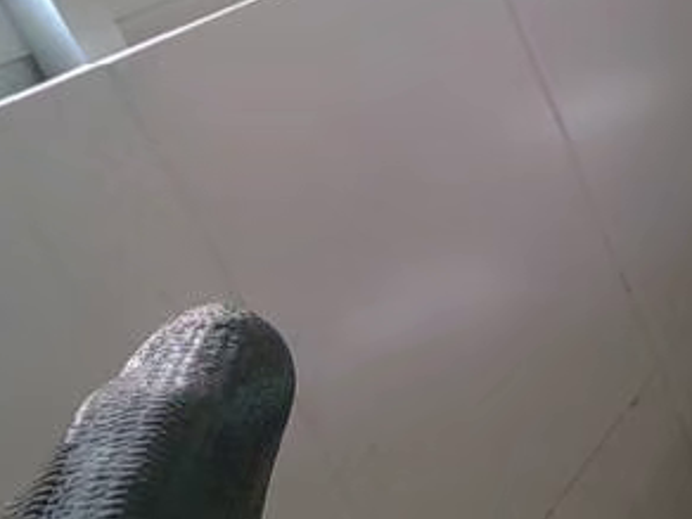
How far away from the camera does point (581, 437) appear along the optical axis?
429 millimetres

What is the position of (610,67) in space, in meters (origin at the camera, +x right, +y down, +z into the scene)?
(0.133, -0.097, 0.474)

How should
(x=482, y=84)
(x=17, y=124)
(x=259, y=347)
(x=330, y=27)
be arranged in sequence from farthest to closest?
(x=482, y=84) > (x=330, y=27) > (x=17, y=124) > (x=259, y=347)

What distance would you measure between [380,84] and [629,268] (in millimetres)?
178

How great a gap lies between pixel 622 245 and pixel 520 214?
79 mm

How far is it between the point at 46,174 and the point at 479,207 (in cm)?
18.3

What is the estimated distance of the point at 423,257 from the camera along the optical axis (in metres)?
0.373

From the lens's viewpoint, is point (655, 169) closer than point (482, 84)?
No

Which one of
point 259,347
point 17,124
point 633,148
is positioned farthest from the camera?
point 633,148

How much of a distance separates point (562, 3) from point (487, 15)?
2.36 inches

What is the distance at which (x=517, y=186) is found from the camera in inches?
16.39

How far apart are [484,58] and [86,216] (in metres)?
0.197

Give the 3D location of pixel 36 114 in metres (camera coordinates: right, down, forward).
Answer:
(-0.085, -0.040, 0.279)

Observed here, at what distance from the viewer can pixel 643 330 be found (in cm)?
47.0

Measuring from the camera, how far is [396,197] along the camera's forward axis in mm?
366

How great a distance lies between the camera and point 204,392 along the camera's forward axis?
0.085 m

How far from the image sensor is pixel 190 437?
7.9cm

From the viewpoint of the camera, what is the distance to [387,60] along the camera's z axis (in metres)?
0.371

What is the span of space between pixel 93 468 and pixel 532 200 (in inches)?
14.46

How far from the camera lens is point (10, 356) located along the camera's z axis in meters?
0.266

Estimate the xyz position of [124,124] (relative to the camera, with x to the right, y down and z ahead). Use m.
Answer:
(-0.065, -0.040, 0.296)

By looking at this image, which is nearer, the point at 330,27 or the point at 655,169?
the point at 330,27
